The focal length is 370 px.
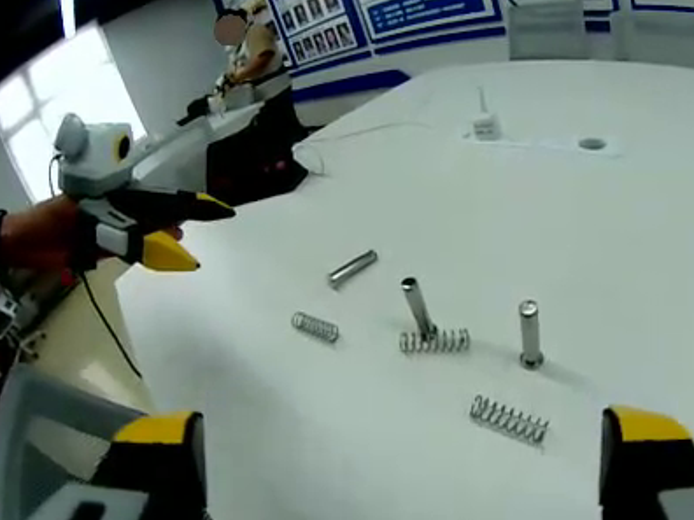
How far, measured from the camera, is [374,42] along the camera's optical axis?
103.03 inches

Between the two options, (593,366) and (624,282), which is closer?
(593,366)

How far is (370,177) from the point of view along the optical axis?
1.860 feet

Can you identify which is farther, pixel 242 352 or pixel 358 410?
pixel 242 352

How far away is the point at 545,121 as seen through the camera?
50.9cm

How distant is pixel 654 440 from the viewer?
0.221 ft

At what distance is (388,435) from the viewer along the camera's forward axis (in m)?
0.230

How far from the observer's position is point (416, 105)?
31.96 inches

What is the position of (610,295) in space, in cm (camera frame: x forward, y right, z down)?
(23.3, 20.3, 3.0)

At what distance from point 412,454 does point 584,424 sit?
0.361 feet

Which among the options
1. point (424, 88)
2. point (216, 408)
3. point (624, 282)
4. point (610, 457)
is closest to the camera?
point (610, 457)

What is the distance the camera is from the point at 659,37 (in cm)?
55.1

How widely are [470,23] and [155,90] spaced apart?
3.666 metres

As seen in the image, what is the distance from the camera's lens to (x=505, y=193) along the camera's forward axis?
0.395 m

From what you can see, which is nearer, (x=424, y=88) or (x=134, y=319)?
(x=134, y=319)

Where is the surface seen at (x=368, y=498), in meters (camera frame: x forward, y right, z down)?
(0.198, 0.008, 0.150)

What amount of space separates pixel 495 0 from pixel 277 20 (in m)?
2.375

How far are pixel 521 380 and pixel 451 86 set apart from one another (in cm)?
85.3

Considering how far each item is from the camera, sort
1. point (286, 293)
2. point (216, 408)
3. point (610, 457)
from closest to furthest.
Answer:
point (610, 457) < point (216, 408) < point (286, 293)

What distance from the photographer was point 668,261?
22.4cm

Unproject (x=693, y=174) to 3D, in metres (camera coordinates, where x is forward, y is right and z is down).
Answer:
(0.278, 0.398, -0.098)

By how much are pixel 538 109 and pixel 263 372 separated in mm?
610

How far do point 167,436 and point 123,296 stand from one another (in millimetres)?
633
